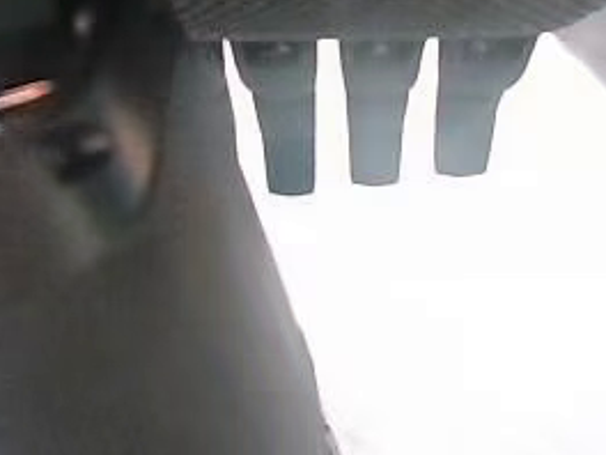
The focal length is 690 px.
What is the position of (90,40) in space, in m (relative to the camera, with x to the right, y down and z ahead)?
(-0.018, -0.016, 0.061)

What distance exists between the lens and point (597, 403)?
497mm

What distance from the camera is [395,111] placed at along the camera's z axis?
0.117 meters

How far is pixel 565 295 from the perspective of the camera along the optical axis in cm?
54.9

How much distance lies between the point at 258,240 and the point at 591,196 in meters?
0.585

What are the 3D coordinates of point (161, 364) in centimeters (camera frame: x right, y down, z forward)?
(-1.5, 1.4, 7.2)

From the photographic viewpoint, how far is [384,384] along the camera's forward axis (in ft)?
1.665

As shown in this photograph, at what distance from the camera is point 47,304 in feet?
0.217

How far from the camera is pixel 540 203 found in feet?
1.970

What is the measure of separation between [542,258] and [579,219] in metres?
0.054

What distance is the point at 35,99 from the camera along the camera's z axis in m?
0.060

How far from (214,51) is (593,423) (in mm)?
493

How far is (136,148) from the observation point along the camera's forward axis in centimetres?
6.3

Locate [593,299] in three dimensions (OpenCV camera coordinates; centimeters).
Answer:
(23.0, 5.7, 54.6)

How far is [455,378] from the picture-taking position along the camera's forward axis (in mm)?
511

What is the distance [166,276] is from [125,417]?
0.016 meters

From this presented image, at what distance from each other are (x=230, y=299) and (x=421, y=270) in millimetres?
500

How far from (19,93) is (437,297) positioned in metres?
0.511
